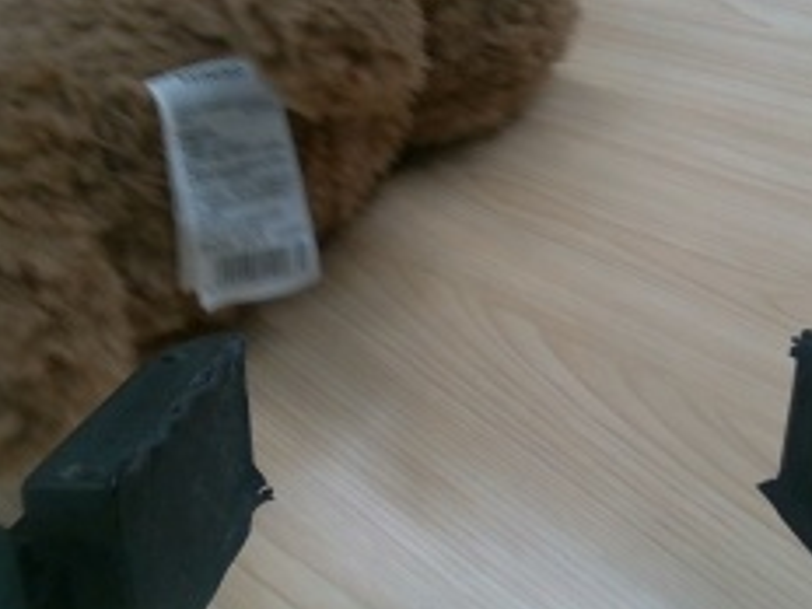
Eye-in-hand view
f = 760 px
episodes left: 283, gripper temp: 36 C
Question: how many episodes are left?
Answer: There are 283 episodes left.

Question: How far would I have to move to get from the white sewn-in label @ [232, 180] to the bear @ [64, 176] in a straight line (millimetres)? Answer in JSON.
Answer: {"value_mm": 42}

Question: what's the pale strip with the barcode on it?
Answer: It's a fabric care tag sewn onto the furry item.

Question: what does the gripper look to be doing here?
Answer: probably approaching a plush toy to grasp it

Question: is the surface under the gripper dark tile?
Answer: no, light wood grain

Question: Set the gripper width for the white sewn-in label @ [232, 180]: how wide is it (millimetres)? Answer in JSON.
Answer: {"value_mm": 36}

Question: Measure longest side of the white sewn-in label @ [232, 180]. Measure in millimetres. Answer in JSON.
Answer: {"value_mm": 66}

